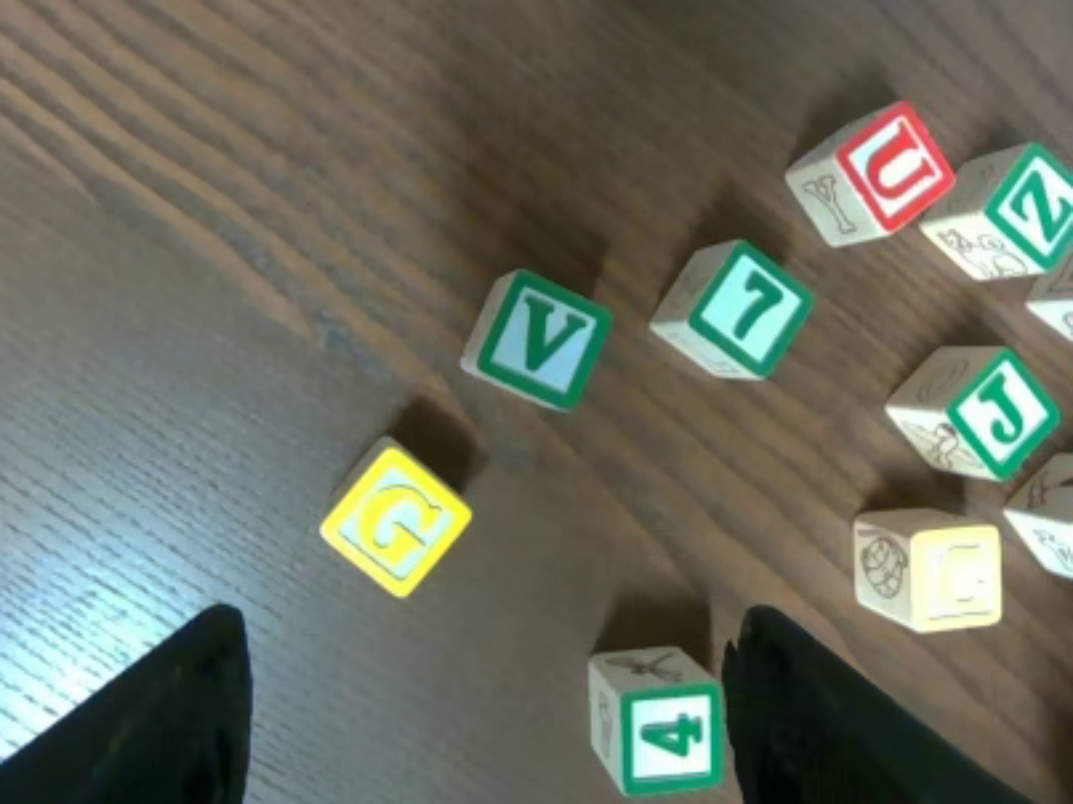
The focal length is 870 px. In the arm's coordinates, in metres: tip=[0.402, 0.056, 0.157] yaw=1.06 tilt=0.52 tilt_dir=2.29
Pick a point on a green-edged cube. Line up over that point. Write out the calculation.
Green-edged cube: at (733, 310)
Going straight down, the gripper lands at: (381, 494)
Offset right in the image ~ 0.098 m
Offset up in the image ~ 0.050 m
Image right, in the arm's axes = (cos(yaw), sin(yaw)) = (cos(1.06), sin(1.06)) = (0.489, 0.872)
Image up, in the arm's axes = (-sin(yaw), cos(yaw)) = (-0.872, 0.489)
Move = offset right * image right + offset up * image up = 0.098 * (0.489, 0.872) + 0.050 * (-0.872, 0.489) = (0.004, 0.110) m
Target = tip + move = (0.402, 0.056) + (0.004, 0.110) = (0.406, 0.166) m
Distance to move = sqrt(0.004**2 + 0.110**2) = 0.110 m
Lined up to begin with (within 0.02 m)? 0.110 >= 0.02, so no
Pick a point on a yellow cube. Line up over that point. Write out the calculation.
Yellow cube: at (398, 523)
Going straight down, the gripper lands at: (381, 494)
Offset right in the image ~ 0.004 m
Offset up in the image ~ -0.008 m
Image right, in the arm's axes = (cos(yaw), sin(yaw)) = (cos(1.06), sin(1.06)) = (0.489, 0.872)
Image up, in the arm's axes = (-sin(yaw), cos(yaw)) = (-0.872, 0.489)
Move = offset right * image right + offset up * image up = 0.004 * (0.489, 0.872) + (-0.008) * (-0.872, 0.489) = (0.009, 0.000) m
Target = tip + move = (0.402, 0.056) + (0.009, 0.000) = (0.411, 0.056) m
Distance to move = sqrt(0.009**2 + 0.000**2) = 0.009 m
Lined up to begin with (within 0.02 m)? 0.009 < 0.02, so yes
